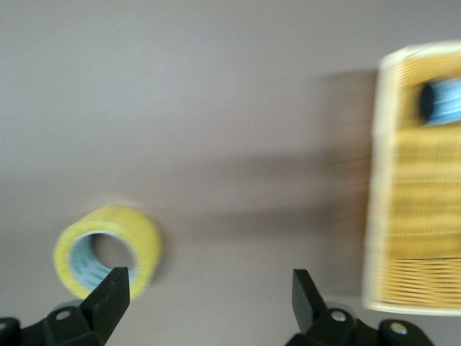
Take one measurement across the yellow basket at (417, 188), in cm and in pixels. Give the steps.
Physical size ≈ 28.3 cm
Opposite edges: (411, 46), (411, 313)
Apparent size = 313 - 46 = 267 px
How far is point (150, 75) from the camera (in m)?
0.32
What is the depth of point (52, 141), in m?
0.33
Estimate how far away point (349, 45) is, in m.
0.31
